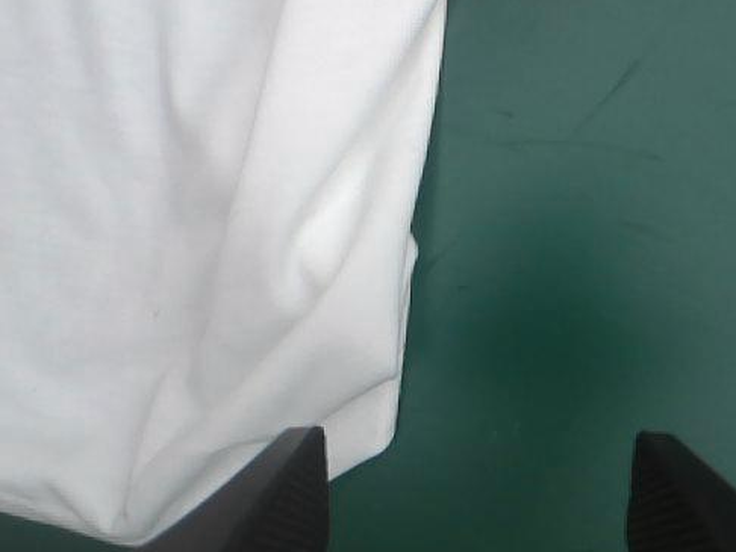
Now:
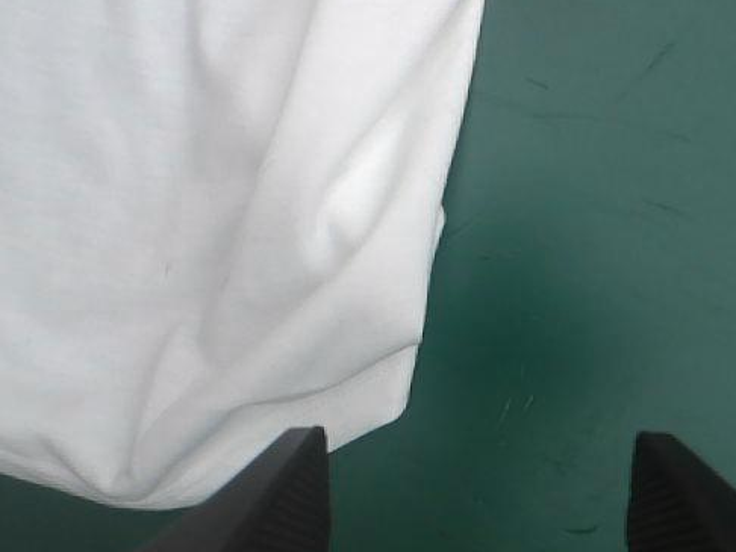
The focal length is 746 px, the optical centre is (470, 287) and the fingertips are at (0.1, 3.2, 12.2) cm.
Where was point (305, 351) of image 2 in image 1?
[286, 390]
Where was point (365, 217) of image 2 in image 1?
[333, 257]
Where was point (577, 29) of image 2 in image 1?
[539, 57]
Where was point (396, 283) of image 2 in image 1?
[368, 319]
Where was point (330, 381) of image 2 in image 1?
[313, 418]
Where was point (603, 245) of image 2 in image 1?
[582, 268]
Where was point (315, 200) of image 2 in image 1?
[282, 244]
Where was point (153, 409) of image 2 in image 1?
[147, 451]
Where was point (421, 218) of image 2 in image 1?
[389, 255]
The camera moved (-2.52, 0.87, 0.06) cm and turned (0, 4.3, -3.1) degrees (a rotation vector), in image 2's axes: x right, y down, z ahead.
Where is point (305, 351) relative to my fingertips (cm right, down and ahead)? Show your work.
In image 1: (286, 390)
Lens distortion: small
With the camera's turn undone = (286, 390) rotated by (0, -4.3, 3.1) degrees = (220, 380)
Disparity in x = 220 - 305 = -85 px
Pixels from centre = 220 - 470 = -250 px
Depth = (focal length * move right - pixels from centre * move ahead) / disparity = (746 * (-2.52) - (-250) * 0.06) / (-85) = (-1879.92 - (-15)) / (-85) = -1864.92 / (-85) = 21.9 cm
Right of the camera = (x - centre x) * depth / focal length = (305 - 470) * 21.9 / 746 = -4.8 cm
Down from the camera = (y - centre y) * depth / focal length = (351 - 287) * 21.9 / 746 = 1.9 cm
Offset = (right, down, depth) - fingertips = (-4.8, 1.9, 21.9) - (0.1, 3.2, 12.2) = (-4.9, -1.3, 9.7) cm
Between the fingers? no
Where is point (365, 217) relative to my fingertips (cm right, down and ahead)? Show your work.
In image 1: (333, 257)
Lens distortion: small
With the camera's turn undone = (333, 257) rotated by (0, -4.3, 3.1) degrees = (276, 247)
Disparity in x = 276 - 365 = -89 px
Pixels from centre = 276 - 470 = -194 px
Depth = (focal length * move right - pixels from centre * move ahead) / disparity = (746 * (-2.52) - (-194) * 0.06) / (-89) = (-1879.92 - (-11.64)) / (-89) = -1868.28 / (-89) = 21.0 cm
Right of the camera = (x - centre x) * depth / focal length = (365 - 470) * 21.0 / 746 = -3.0 cm
Down from the camera = (y - centre y) * depth / focal length = (217 - 287) * 21.0 / 746 = -2.0 cm
Offset = (right, down, depth) - fingertips = (-3.0, -2.0, 21.0) - (0.1, 3.2, 12.2) = (-3.1, -5.2, 8.8) cm
Between the fingers? no
